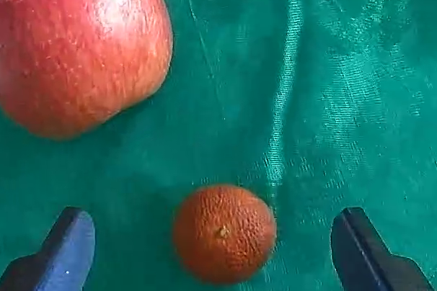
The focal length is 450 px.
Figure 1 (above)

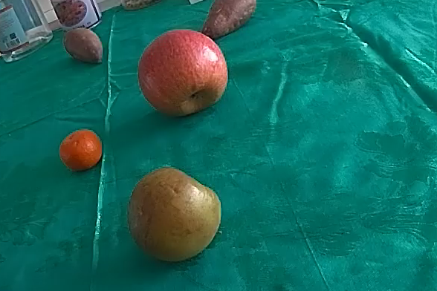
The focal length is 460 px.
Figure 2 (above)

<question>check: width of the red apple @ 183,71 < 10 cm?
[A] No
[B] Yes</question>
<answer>[B] Yes</answer>
